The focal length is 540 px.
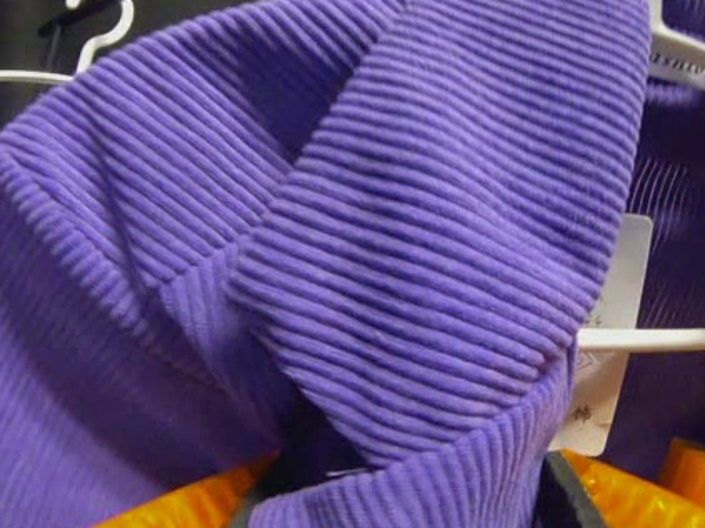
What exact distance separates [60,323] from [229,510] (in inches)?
2.66

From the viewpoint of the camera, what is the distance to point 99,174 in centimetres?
11.4

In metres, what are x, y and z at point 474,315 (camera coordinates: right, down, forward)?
(0.022, 0.011, 0.097)

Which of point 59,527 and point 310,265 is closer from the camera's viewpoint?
point 310,265

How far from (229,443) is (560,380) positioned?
3.55 inches

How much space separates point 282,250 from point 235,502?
69 millimetres

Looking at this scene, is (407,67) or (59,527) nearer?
(407,67)

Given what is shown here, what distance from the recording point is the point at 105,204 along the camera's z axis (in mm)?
113

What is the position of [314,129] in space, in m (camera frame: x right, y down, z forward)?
(-0.009, -0.034, 0.114)

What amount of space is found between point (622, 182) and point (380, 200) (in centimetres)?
5.0

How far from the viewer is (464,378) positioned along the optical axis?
0.313 feet

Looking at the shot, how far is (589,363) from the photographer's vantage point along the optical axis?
0.479ft

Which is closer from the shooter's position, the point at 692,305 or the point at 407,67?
the point at 407,67

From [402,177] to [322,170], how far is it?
0.65 inches

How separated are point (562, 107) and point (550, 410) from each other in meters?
0.07

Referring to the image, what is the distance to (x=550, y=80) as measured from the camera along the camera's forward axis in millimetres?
98

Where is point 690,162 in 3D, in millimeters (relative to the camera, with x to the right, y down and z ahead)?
(105, -34, 138)

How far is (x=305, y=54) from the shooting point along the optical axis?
0.11m

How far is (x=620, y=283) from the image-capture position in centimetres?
14.3

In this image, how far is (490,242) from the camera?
97 millimetres

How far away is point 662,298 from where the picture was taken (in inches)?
5.89
